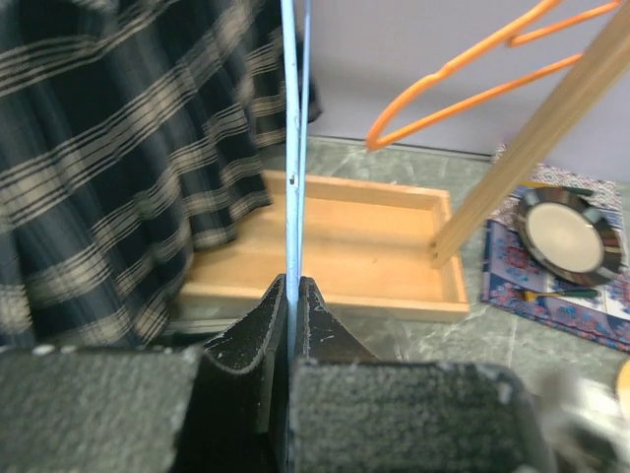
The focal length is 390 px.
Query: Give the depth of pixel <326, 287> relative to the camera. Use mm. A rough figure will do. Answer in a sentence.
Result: The distance from the camera to pixel <326, 287> comes out to 637 millimeters.
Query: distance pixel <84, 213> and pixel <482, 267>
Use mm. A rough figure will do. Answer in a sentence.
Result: Measured point to point, pixel <84, 213> and pixel <482, 267> are 642 millimeters apart.
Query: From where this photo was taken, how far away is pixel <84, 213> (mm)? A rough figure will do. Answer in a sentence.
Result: Seen from the camera, pixel <84, 213> lies at a depth of 306 millimeters.
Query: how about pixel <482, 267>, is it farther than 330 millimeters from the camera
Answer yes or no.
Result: yes
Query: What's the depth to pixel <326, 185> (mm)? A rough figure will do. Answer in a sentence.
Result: Looking through the camera, pixel <326, 185> is about 695 millimeters away.
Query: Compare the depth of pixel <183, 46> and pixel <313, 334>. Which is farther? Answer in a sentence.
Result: Of pixel <183, 46> and pixel <313, 334>, the one sitting further away is pixel <183, 46>.
